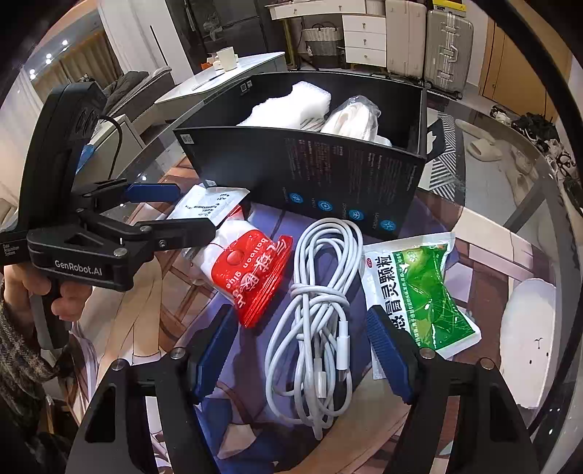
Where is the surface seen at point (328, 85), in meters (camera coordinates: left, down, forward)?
(-0.024, -0.153, 0.163)

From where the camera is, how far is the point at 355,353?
0.116m

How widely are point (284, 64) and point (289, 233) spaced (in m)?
1.240

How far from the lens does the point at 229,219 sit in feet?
0.484

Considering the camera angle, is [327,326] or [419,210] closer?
[327,326]

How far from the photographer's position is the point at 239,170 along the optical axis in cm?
14.9

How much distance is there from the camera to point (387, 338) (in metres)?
0.084

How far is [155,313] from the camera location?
14.2cm

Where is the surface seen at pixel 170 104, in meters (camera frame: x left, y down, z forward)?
(0.669, -0.748, 0.798)

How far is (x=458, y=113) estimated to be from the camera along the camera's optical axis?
268mm

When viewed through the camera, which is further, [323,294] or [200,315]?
[200,315]

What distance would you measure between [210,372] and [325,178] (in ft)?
0.367

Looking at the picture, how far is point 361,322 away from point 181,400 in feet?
0.338

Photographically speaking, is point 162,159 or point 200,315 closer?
point 200,315

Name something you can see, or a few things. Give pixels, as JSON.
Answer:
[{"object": "dark patterned knit sleeve", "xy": [16, 350]}]

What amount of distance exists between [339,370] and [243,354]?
0.190 ft

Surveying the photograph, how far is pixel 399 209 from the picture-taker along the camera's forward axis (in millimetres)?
116

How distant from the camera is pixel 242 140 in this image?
0.121 metres
